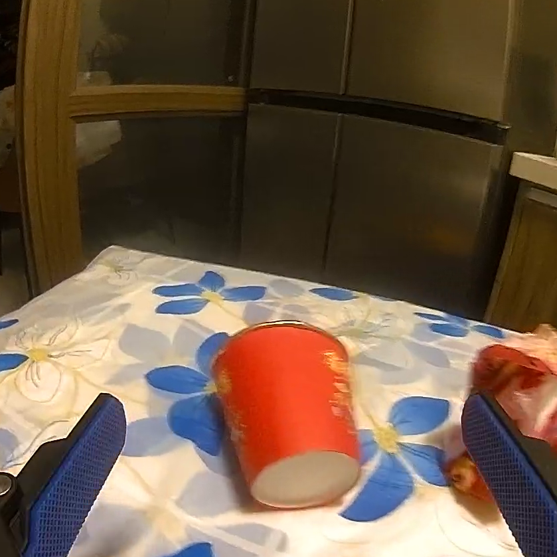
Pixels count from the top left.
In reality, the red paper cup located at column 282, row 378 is 0.061 m wide.
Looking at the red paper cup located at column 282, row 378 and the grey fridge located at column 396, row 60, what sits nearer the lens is the red paper cup.
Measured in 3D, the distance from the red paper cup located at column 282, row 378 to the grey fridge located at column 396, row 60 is 0.759 m.
